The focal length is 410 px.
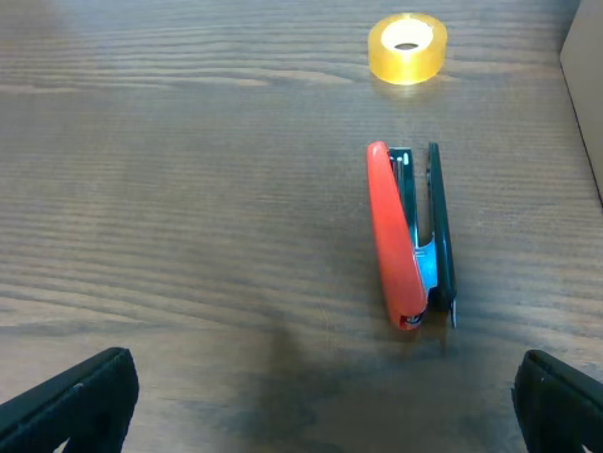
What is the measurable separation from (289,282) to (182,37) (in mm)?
254

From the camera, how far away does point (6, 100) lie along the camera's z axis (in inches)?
13.48

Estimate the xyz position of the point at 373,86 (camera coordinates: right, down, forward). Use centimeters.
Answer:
(5.0, -9.6, 27.8)

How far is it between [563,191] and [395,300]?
117mm

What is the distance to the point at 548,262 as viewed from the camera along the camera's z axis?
19.2 cm

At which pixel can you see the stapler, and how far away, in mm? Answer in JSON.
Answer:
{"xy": [407, 237], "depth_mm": 186}

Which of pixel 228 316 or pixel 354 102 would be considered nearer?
pixel 228 316

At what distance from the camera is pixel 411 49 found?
0.256 metres

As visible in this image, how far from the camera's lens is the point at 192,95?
1.005ft

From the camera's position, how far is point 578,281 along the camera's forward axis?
0.606 ft

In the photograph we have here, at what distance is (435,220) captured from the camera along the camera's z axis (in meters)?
0.196

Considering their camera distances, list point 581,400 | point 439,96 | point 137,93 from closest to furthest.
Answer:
1. point 581,400
2. point 439,96
3. point 137,93

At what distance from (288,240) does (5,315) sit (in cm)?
16.0

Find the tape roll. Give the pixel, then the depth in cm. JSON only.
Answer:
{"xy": [407, 49], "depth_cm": 27.4}

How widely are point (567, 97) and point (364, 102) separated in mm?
126

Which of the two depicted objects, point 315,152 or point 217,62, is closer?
point 315,152

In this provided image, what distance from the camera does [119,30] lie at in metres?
0.374

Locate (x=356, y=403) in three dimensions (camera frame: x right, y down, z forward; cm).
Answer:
(2.4, 7.6, 17.5)

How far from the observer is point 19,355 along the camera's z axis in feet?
0.706
